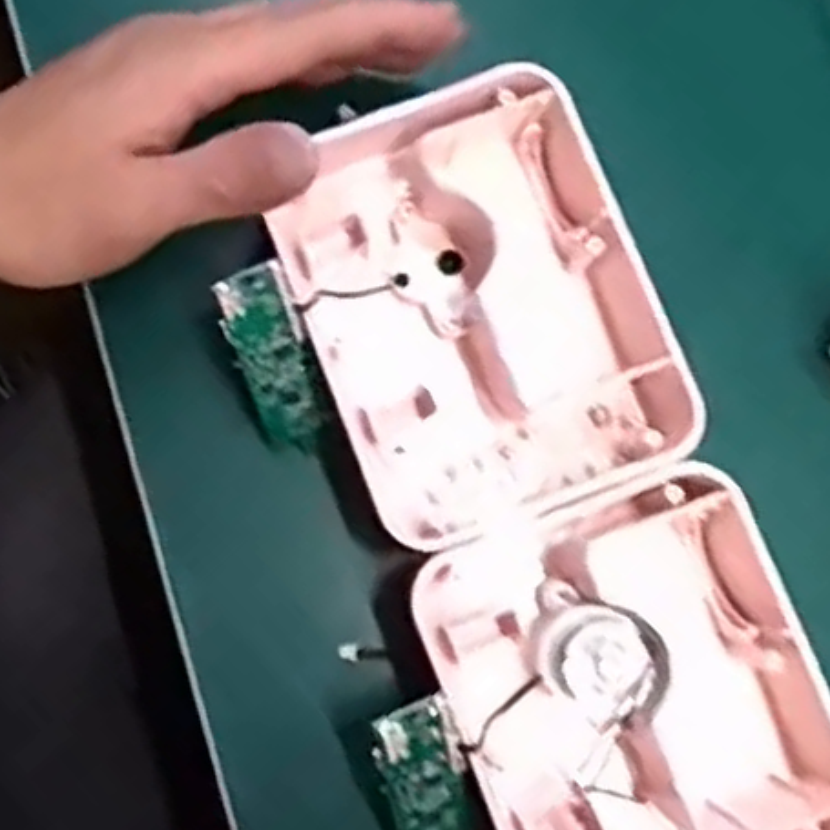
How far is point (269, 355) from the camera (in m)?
0.344
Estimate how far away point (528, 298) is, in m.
0.331
